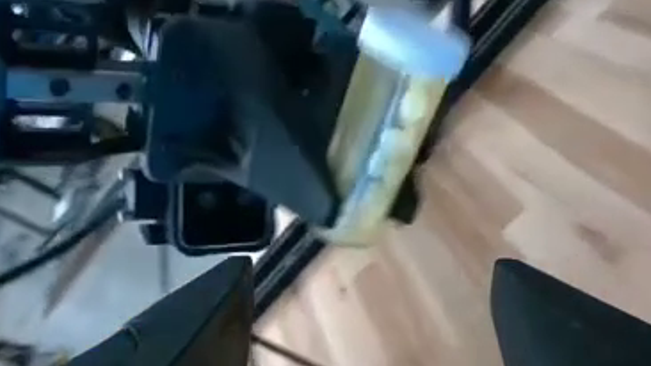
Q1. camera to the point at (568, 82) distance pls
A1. 56.4 cm

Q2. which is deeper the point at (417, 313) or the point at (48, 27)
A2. the point at (417, 313)

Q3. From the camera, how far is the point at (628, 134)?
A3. 48.1 cm

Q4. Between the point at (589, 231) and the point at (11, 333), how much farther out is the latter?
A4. 467.5 cm

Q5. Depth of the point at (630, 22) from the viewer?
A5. 54.3 cm

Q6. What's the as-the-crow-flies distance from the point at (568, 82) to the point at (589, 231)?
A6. 17.5 cm

